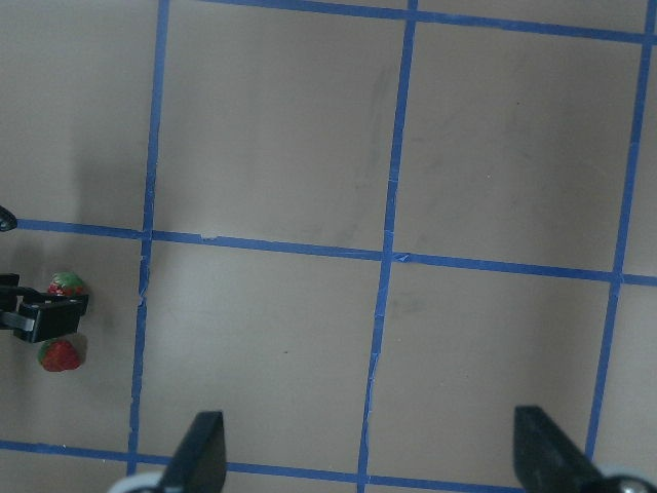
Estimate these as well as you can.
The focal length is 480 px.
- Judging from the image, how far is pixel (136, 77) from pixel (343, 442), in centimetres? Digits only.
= 42.7
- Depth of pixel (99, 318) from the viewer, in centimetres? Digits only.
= 48.9
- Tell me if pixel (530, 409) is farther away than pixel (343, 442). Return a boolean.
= false
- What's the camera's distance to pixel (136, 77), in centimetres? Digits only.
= 47.0
